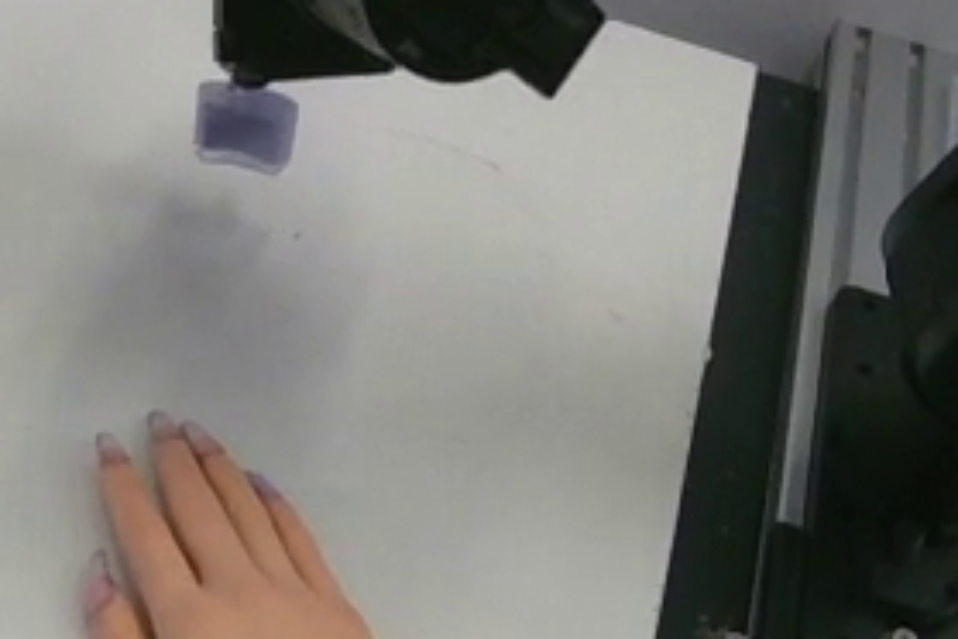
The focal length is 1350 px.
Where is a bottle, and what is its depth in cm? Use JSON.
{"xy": [245, 121], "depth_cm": 49.9}
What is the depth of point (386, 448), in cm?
51.7
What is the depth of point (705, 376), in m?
0.562
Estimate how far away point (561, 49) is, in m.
0.342
